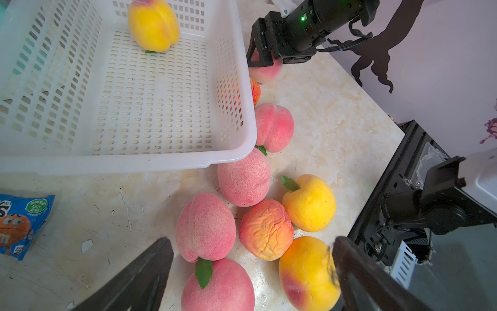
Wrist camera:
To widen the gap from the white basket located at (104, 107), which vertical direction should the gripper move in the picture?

Down.

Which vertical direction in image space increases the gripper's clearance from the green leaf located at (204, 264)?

Up.

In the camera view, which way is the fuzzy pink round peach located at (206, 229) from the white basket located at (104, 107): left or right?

Right.

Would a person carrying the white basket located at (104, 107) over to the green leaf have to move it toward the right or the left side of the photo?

Right.

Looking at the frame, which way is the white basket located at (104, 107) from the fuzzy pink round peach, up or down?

Up.

